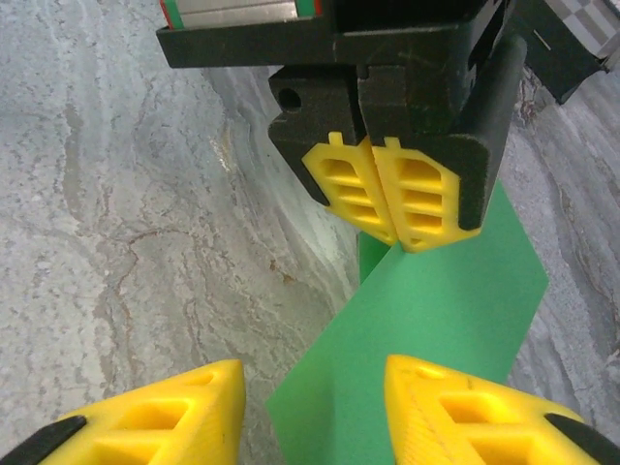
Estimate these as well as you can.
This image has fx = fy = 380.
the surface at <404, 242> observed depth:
13 centimetres
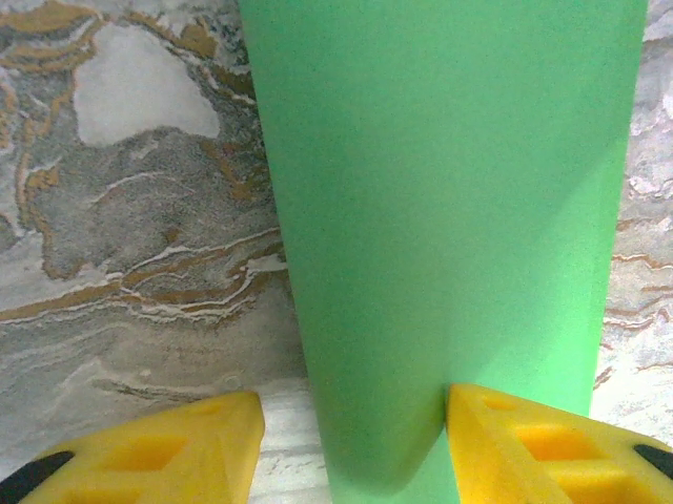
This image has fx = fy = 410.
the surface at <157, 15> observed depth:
6 centimetres
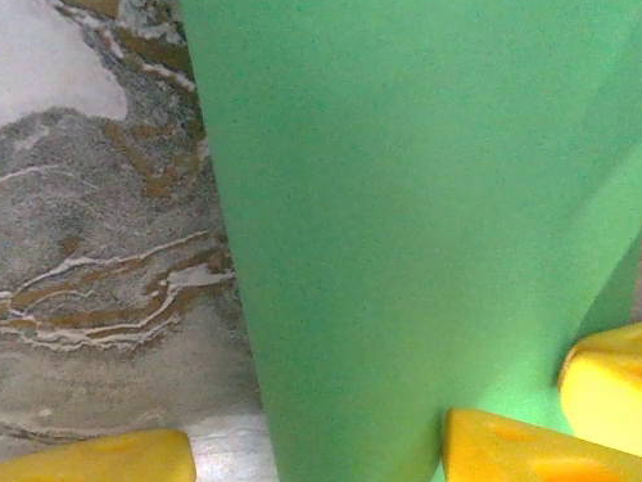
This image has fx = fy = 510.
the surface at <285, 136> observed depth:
7 centimetres
